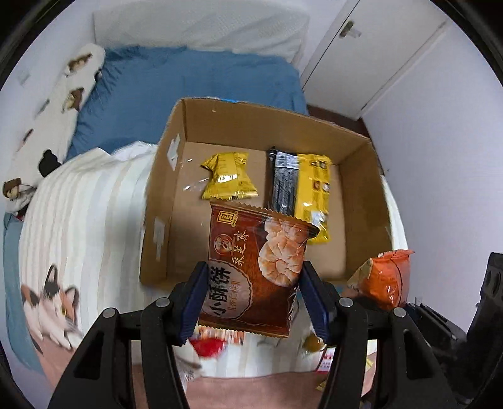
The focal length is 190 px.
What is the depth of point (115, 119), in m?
0.657
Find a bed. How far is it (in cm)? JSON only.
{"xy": [188, 78], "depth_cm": 81.4}
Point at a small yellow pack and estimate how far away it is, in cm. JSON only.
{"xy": [227, 179], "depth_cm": 28.6}
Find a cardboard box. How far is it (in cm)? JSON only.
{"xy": [163, 201], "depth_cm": 24.9}
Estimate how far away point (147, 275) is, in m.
0.186
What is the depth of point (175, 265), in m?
0.267
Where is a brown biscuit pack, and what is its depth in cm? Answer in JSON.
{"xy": [254, 267], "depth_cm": 10.2}
